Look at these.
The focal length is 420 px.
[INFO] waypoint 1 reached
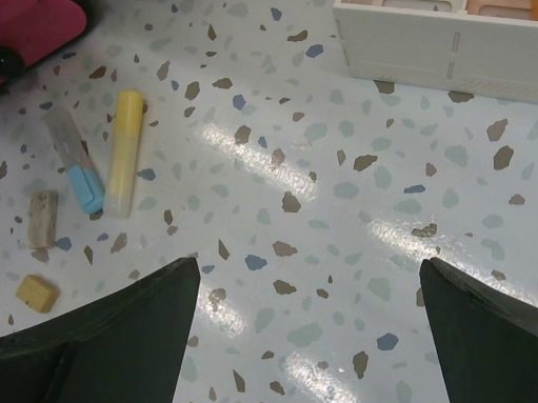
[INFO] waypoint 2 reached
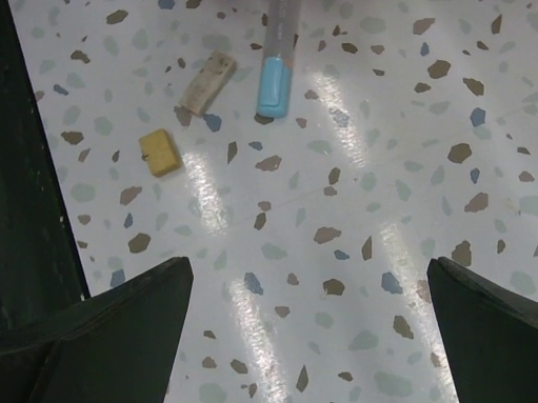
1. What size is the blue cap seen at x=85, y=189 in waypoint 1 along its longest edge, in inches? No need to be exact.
Measured along its longest side, the blue cap seen at x=85, y=189 in waypoint 1 is about 2 inches.
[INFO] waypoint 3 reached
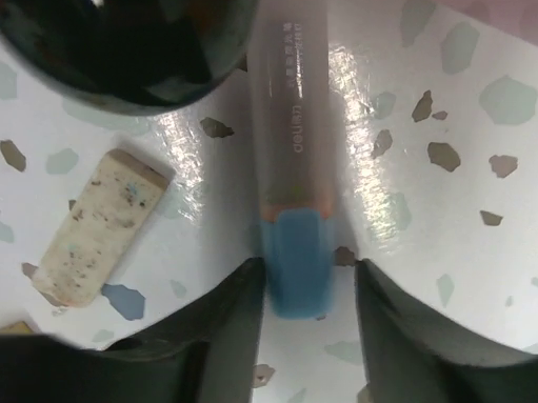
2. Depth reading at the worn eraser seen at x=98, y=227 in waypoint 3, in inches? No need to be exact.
The worn eraser seen at x=98, y=227 in waypoint 3 appears at a camera distance of 5 inches.
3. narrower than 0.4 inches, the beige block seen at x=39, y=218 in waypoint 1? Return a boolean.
false
